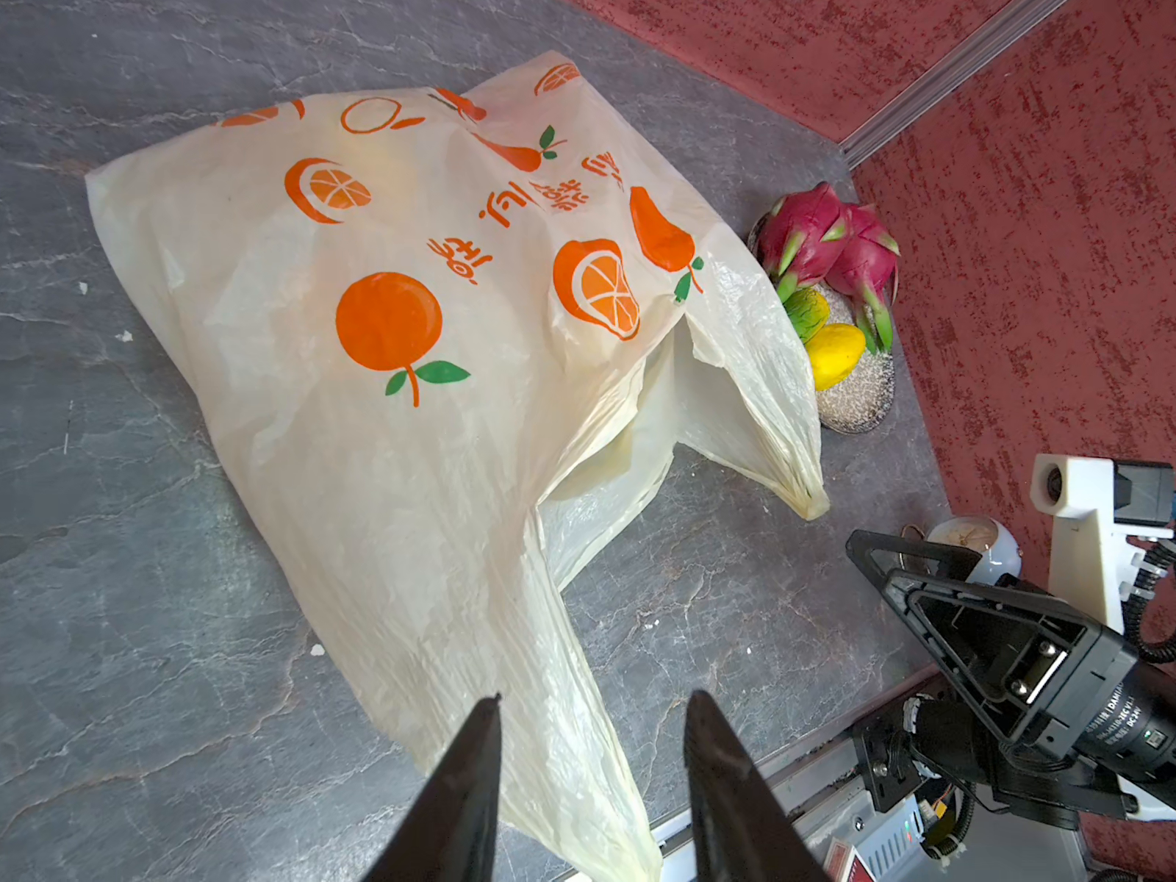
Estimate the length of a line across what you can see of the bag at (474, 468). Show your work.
Physical size: about 32.3 cm
Endpoints: (286, 574), (777, 299)
Apparent size = sqrt((777 - 286)^2 + (574 - 299)^2) = 563 px
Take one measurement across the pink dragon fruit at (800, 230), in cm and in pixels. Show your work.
Physical size: about 8.9 cm
Endpoints: (781, 199), (827, 273)
Apparent size = sqrt((827 - 781)^2 + (273 - 199)^2) = 87 px
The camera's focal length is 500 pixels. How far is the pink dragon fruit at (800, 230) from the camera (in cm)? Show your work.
Depth = focal length * physical size / apparent size = 500 * 8.9 / 87 = 51.1 cm
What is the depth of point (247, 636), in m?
0.25
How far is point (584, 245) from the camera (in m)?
0.24
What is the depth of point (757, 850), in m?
0.06
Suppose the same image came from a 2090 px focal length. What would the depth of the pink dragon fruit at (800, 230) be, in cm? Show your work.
Depth = focal length * physical size / apparent size = 2090 * 8.9 / 87 = 213.8 cm
